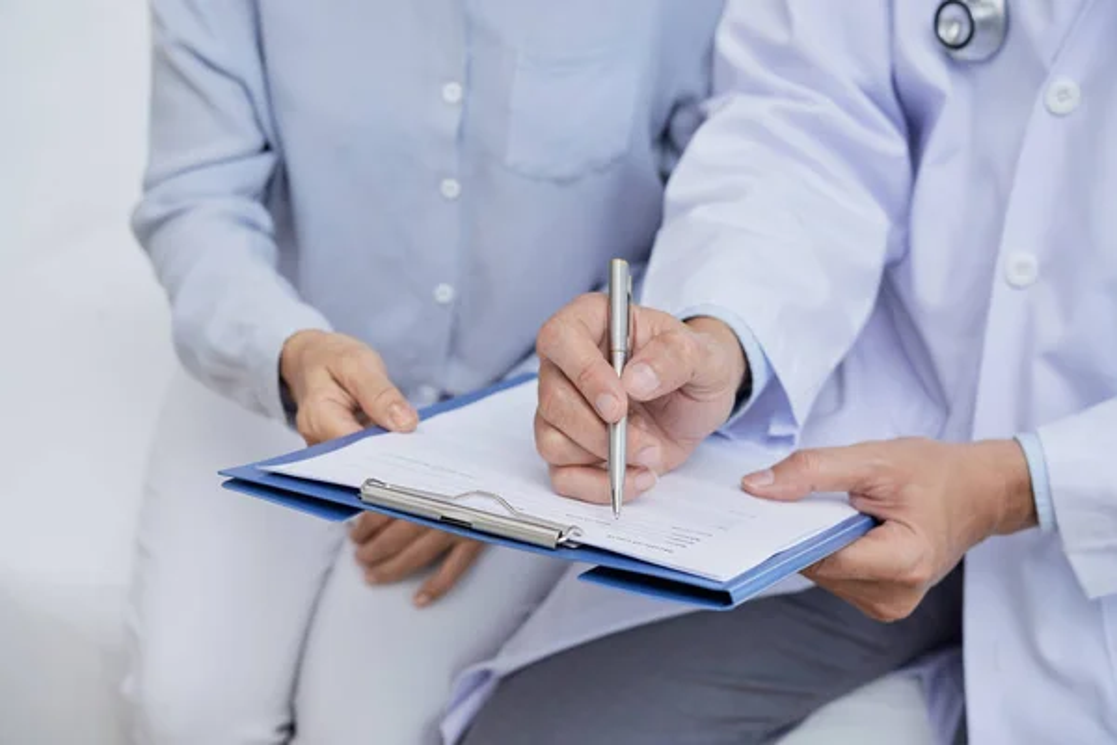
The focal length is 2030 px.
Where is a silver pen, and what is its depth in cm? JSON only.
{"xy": [619, 362], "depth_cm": 99.0}
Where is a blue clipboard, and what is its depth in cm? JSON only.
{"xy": [579, 554], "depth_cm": 88.5}
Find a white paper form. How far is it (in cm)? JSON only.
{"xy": [643, 528], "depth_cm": 93.6}
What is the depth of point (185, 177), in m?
1.32
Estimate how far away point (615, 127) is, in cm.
132.2
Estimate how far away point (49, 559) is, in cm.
133.3
